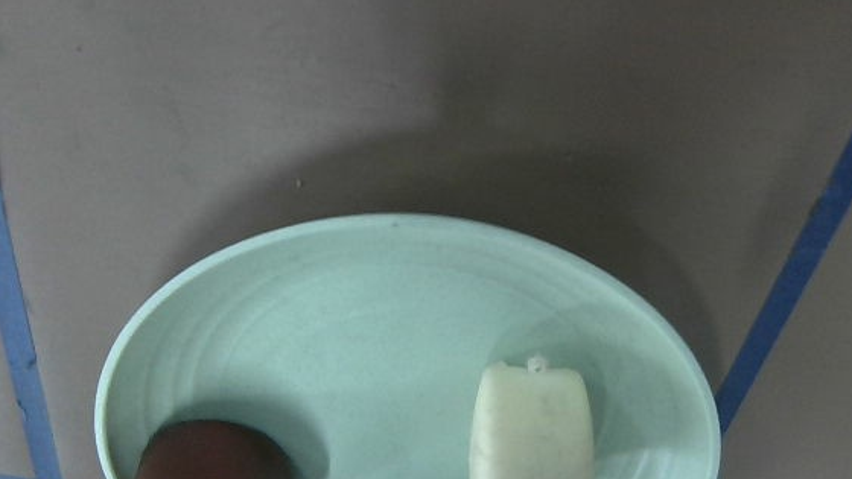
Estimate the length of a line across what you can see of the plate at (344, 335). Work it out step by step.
Physical size ≈ 18.9 cm
Edge pixels: (96, 427), (717, 427)
Size in the image = 717 - 96 = 621 px
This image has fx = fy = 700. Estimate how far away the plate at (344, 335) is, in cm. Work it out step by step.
Distance = focal length × physical size / size in the image = 700 × 18.9 / 621 = 21.3 cm
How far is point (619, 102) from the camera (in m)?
0.184
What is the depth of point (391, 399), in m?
0.239
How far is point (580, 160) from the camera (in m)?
0.193
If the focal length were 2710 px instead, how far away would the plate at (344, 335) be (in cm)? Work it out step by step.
Distance = focal length × physical size / size in the image = 2710 × 18.9 / 621 = 82.5 cm
